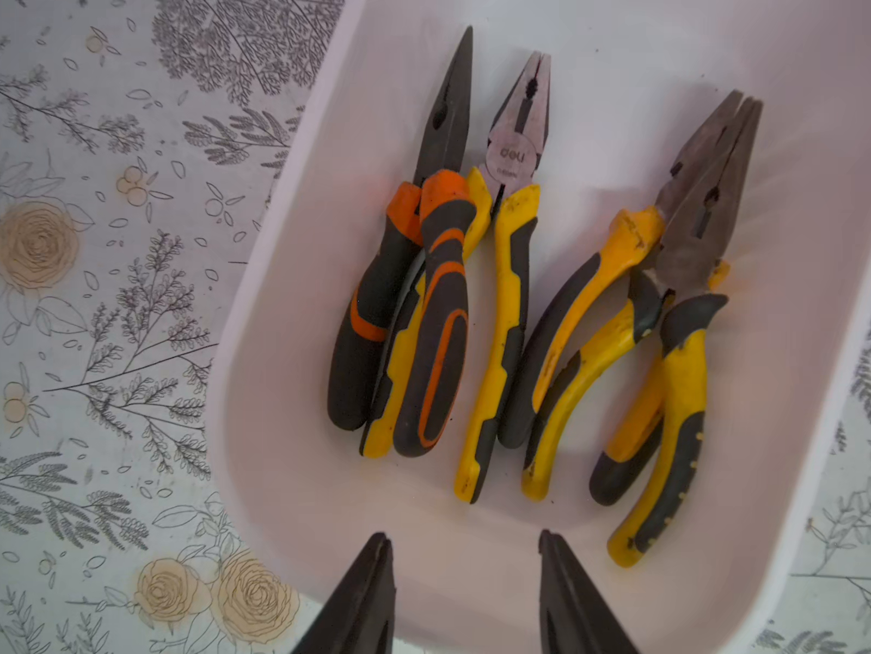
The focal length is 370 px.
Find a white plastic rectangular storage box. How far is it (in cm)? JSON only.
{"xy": [712, 53], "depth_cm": 16.4}
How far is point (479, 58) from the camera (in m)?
0.162
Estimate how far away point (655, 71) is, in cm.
16.3
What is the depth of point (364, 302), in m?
0.145
